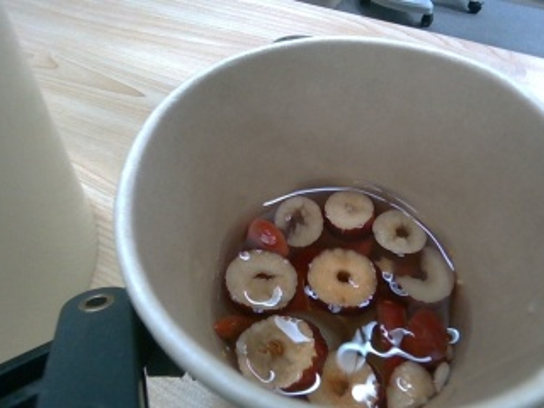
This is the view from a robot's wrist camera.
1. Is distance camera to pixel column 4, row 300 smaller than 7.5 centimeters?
No
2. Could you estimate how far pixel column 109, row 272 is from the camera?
15.2 centimeters
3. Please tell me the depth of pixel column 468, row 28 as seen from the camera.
168.3 centimeters
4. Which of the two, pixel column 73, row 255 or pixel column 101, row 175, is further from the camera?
Pixel column 101, row 175
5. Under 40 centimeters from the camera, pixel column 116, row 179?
Yes
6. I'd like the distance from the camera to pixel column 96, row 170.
19.2 centimeters
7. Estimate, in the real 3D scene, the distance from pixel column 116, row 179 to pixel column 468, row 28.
198.6 centimeters
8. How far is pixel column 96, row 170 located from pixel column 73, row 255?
6.6 centimeters
